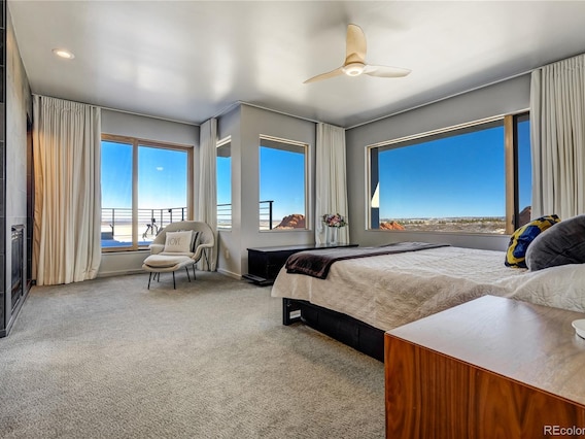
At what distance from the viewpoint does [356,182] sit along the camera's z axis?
580 centimetres

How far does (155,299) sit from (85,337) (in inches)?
42.8

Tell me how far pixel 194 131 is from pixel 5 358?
4.54 m

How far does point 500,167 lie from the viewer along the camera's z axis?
4.14m

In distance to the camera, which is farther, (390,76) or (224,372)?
(390,76)

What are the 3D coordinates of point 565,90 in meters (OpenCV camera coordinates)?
(2.92, -1.38, 3.34)

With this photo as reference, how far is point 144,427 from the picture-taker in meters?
1.37

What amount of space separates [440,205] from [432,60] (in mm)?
2214

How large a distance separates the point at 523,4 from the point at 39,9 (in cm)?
407

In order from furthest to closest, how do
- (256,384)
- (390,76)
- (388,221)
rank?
1. (388,221)
2. (390,76)
3. (256,384)

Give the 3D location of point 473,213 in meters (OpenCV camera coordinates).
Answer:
(2.55, -0.08, 4.37)

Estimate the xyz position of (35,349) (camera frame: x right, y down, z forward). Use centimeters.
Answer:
(-188, 95, 213)

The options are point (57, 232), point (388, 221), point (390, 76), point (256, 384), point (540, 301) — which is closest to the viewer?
point (540, 301)

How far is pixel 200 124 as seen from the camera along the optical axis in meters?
5.64

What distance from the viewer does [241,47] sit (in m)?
3.10

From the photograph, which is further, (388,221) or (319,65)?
(388,221)

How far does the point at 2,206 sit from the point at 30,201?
86.9 inches

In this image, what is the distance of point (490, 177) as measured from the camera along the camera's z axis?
4.27m

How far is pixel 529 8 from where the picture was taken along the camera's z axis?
2606mm

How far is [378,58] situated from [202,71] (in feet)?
6.70

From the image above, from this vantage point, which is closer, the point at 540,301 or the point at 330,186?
the point at 540,301

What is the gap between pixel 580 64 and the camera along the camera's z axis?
10.8ft

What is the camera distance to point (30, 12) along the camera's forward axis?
2535 millimetres
